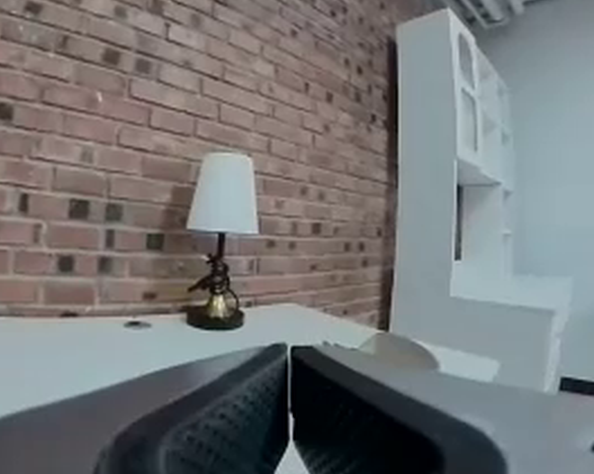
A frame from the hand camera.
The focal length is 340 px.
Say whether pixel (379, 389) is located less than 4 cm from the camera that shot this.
no
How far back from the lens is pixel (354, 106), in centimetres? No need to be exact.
121 cm
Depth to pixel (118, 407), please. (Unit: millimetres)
73 mm
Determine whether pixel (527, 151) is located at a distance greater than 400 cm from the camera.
no
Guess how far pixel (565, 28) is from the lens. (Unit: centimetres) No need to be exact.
167 cm
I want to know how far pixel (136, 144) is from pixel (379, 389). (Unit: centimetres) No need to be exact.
75 cm
